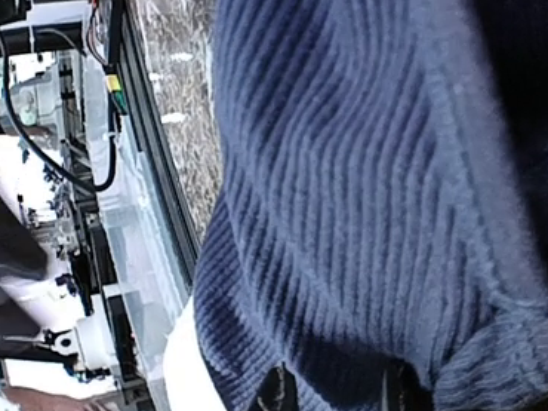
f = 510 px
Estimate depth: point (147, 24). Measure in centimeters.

About 26.7 cm.

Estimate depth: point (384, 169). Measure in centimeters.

About 6.5 cm.

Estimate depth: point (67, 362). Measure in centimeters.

About 95.6 cm.

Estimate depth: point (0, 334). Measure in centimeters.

About 12.3 cm.

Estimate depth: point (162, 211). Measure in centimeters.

About 30.4 cm.

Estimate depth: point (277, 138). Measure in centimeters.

About 7.9 cm.

